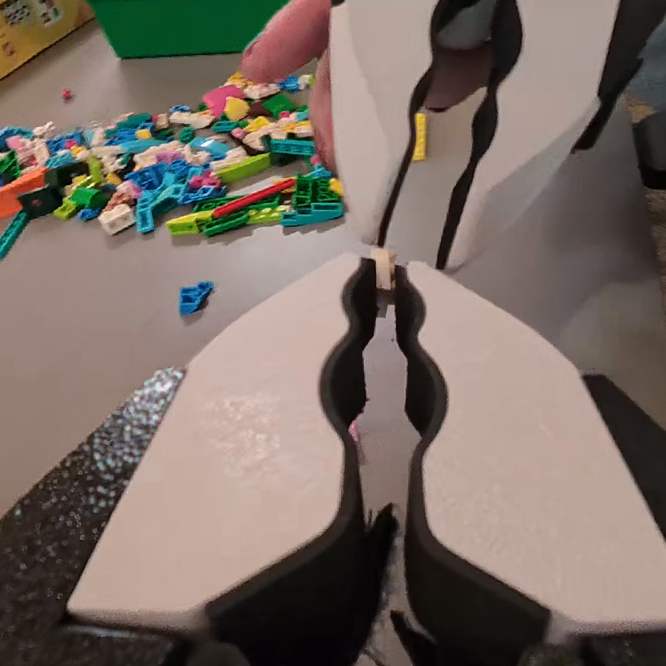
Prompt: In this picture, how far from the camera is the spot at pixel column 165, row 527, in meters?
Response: 0.074 meters

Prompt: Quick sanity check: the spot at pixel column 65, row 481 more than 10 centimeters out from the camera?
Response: no

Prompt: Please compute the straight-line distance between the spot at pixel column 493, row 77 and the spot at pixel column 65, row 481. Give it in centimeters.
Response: 13.7 centimeters

